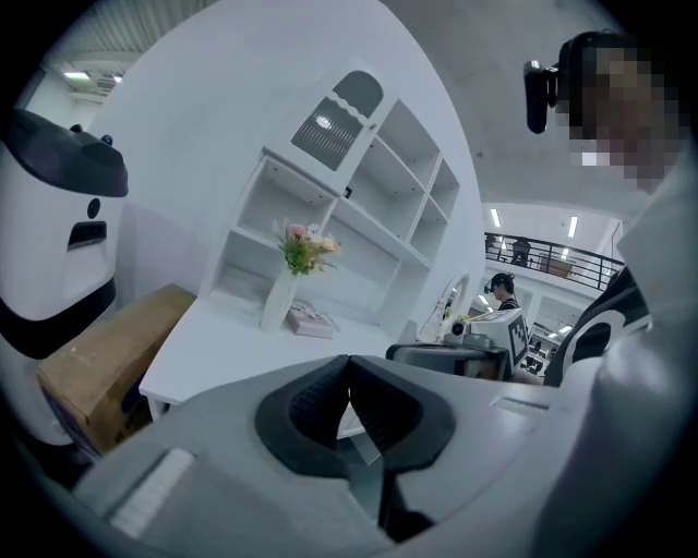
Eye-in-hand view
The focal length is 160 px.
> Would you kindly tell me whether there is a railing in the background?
Yes, there is
> How far off is the surface at x=331, y=150 from whoever took this picture in cm?
50.7 centimetres
> In this image, which is closer: the surface at x=501, y=253 or the desk located at x=219, y=354?
the desk located at x=219, y=354
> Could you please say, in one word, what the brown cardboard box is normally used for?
Packaging
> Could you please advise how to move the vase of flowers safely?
Grip the vase gently, keeping it upright
> how far away is the surface at x=448, y=266 from the camera in this shot
Use cm.
155.2 centimetres
> What's the range from the camera to the surface at x=363, y=167 in cm?
82.7 centimetres
